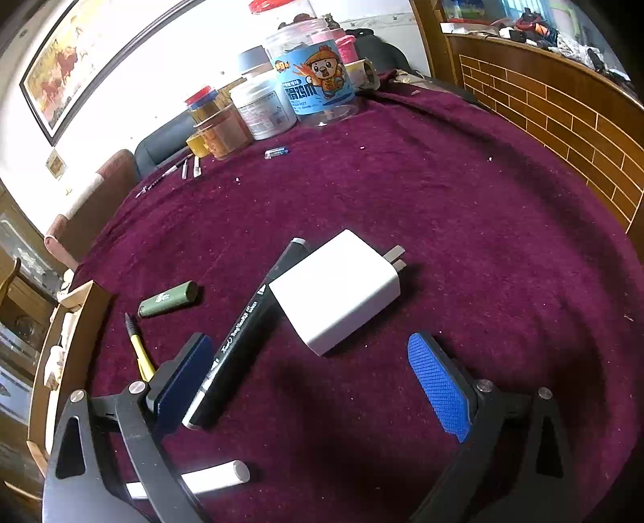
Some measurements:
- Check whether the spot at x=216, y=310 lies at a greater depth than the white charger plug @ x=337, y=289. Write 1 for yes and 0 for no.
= 1
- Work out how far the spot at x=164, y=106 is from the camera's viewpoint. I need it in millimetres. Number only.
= 1249
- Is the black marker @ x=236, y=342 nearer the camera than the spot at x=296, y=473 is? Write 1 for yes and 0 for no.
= 0
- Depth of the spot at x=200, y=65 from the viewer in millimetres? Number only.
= 1088
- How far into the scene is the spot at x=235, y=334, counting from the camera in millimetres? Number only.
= 138
